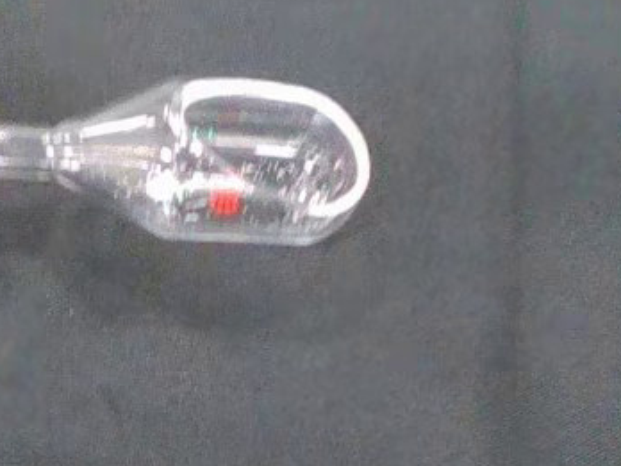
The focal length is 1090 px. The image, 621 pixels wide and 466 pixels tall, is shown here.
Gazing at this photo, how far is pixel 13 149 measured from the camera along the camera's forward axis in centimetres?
26.1

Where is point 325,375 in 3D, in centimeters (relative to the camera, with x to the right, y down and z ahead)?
(0.3, 3.2, 24.4)

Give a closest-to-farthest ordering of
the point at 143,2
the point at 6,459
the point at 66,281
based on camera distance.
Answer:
1. the point at 6,459
2. the point at 66,281
3. the point at 143,2

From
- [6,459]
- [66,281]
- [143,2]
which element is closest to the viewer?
[6,459]

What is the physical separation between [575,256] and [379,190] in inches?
1.99

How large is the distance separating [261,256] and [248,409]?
39 mm

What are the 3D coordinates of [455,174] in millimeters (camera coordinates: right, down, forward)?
(37, -15, 277)

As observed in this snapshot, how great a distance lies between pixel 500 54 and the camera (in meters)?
0.30

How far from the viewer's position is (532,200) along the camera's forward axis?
0.28 metres

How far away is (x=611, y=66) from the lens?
0.987 feet

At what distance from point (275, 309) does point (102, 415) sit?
1.83 inches

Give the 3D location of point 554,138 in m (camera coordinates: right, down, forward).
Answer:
(0.063, -0.024, 0.287)

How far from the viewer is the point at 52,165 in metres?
0.26

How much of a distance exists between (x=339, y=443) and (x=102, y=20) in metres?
0.13

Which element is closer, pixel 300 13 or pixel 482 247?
pixel 482 247

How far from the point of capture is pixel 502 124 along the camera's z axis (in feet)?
0.94

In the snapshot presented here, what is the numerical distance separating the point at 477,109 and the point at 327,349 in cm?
8.1

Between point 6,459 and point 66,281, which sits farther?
point 66,281

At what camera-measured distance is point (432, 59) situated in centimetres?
29.4

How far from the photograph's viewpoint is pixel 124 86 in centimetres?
27.6

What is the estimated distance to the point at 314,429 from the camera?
9.36 inches

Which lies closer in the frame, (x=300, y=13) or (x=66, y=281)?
(x=66, y=281)

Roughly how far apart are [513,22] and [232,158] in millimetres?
100
